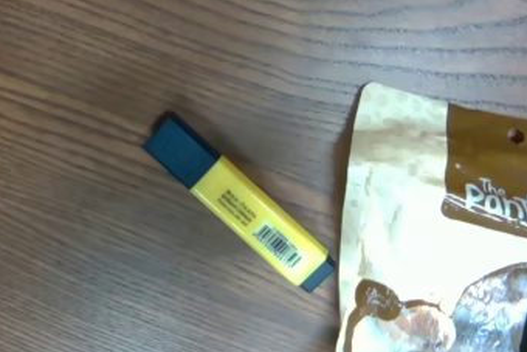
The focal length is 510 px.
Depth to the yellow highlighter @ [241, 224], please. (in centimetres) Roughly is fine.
25 centimetres from the camera.
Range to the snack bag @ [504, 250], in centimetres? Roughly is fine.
It's 23 centimetres away.
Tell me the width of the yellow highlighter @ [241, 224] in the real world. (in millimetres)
25 millimetres or so.
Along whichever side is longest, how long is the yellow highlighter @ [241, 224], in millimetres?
Maybe 116 millimetres.
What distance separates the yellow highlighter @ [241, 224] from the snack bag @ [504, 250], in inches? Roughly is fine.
Somewhere around 5 inches.
